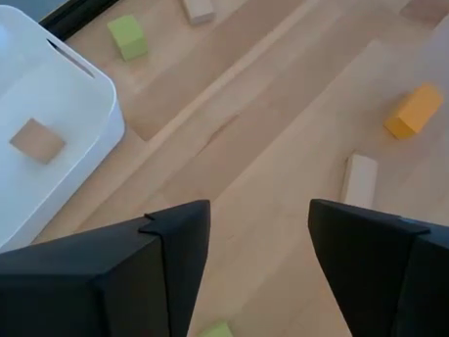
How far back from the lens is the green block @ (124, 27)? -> 0.329m
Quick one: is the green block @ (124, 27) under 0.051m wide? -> yes
